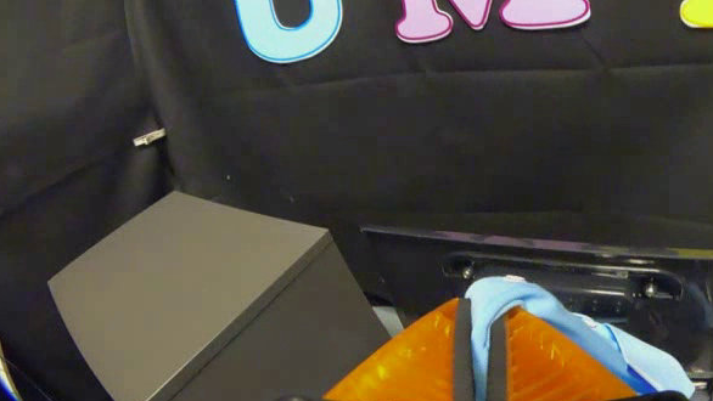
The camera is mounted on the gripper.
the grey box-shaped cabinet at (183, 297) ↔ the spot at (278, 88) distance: 0.666 m.
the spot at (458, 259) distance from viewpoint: 0.321 m.
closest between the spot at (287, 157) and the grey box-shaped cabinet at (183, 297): The grey box-shaped cabinet at (183, 297).
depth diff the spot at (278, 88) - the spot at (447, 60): 0.214 m.
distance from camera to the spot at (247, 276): 0.352 m.
